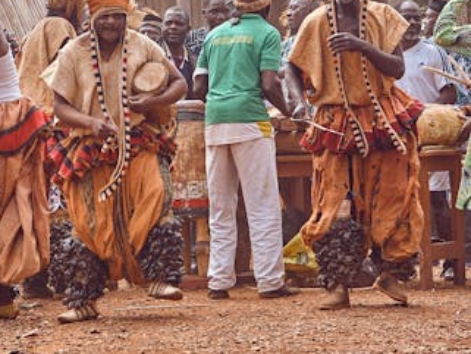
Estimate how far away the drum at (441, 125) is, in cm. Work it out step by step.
Edge pixels: (416, 122), (465, 122)
Physical span: about 33.9 cm
Span in the image = 465 - 416 = 49 px
Focal length: about 1340 px
Distance from the camera = focal length * physical span / span in the image = 1340 * 33.9 / 49 = 927.1 cm
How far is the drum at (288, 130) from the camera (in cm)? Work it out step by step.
Edge pixels: (271, 106), (281, 154)
Physical span: about 35.8 cm
Span in the image = sqrt((281 - 271)^2 + (154 - 106)^2) = 49 px
Distance from the camera = focal length * physical span / span in the image = 1340 * 35.8 / 49 = 979.0 cm
